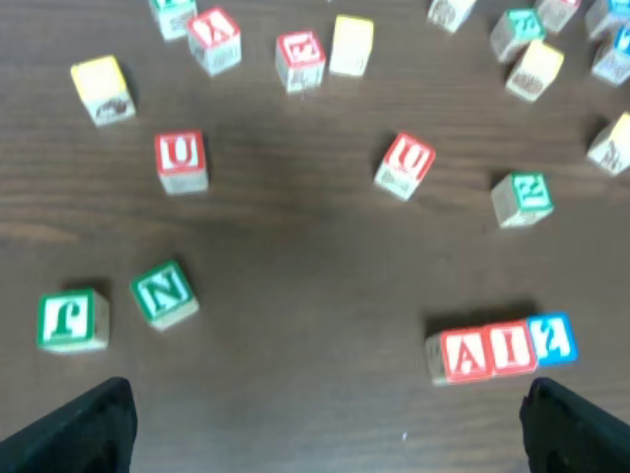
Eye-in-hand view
(1) How far from the camera would you say pixel (x=163, y=382) is? Answer in a sentence.
Solution: The camera sees pixel (x=163, y=382) at a depth of 28.6 cm.
(2) Determine the distance from pixel (x=231, y=139) to pixel (x=317, y=242). Answer in a sentence.
Solution: Pixel (x=231, y=139) and pixel (x=317, y=242) are 10.2 cm apart.
(3) How far is it from pixel (x=163, y=382) over to pixel (x=453, y=343)? Answer in a sentence.
Solution: Pixel (x=163, y=382) and pixel (x=453, y=343) sit about 18.2 cm from each other.
(4) Which is the closer of the two, pixel (x=231, y=139) or pixel (x=2, y=279)? Answer in a sentence.
Solution: For pixel (x=231, y=139) versus pixel (x=2, y=279), closer to the camera is pixel (x=2, y=279).
(5) From where this photo was taken, how far away is pixel (x=453, y=343)? Answer in a sentence.
Solution: Seen from the camera, pixel (x=453, y=343) lies at a depth of 28.5 cm.
